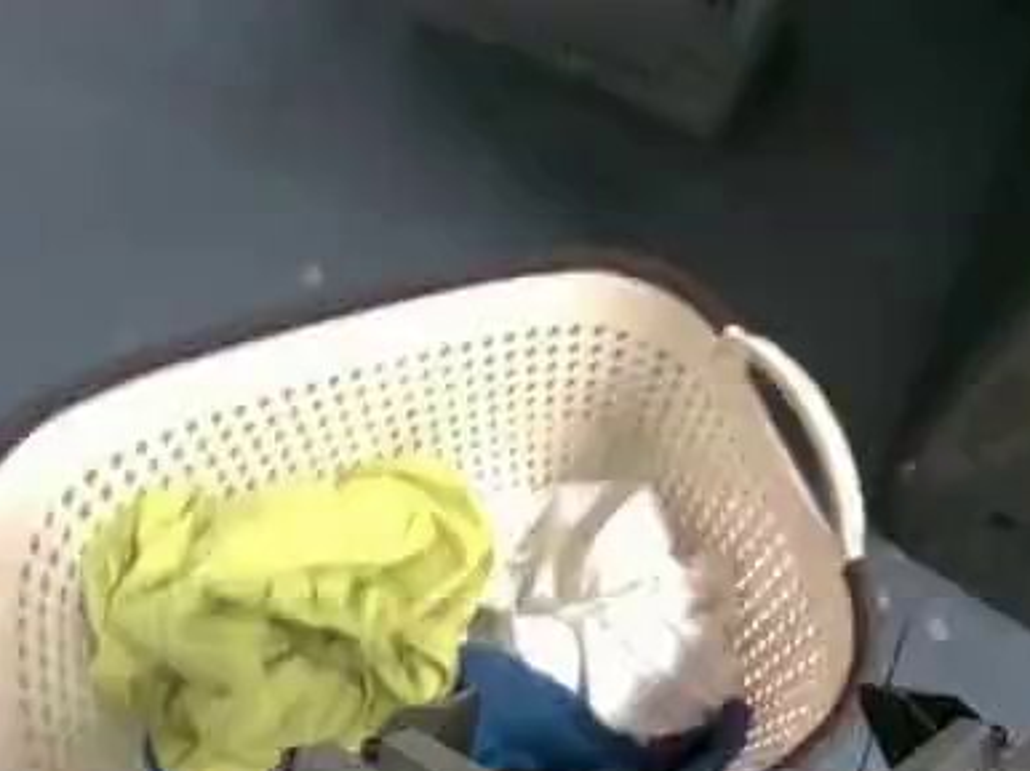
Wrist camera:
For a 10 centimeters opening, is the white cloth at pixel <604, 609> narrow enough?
nope
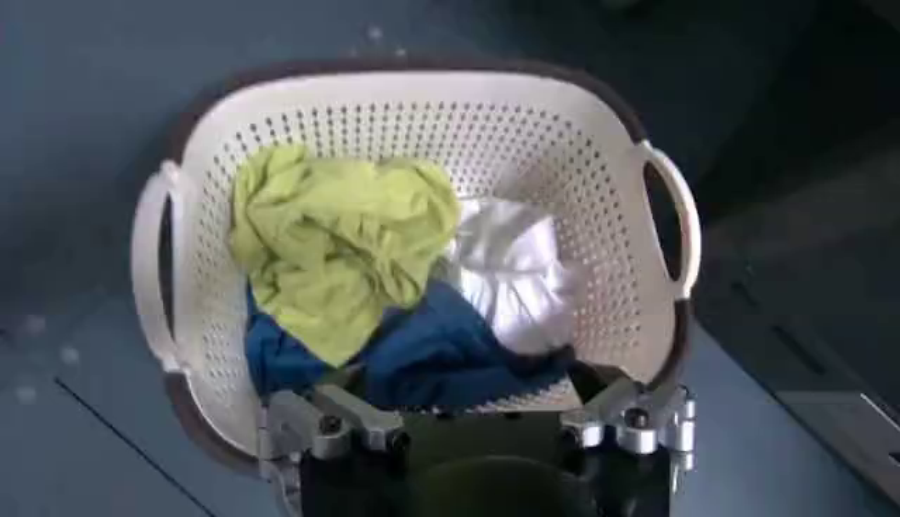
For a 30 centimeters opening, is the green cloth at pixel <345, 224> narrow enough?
yep
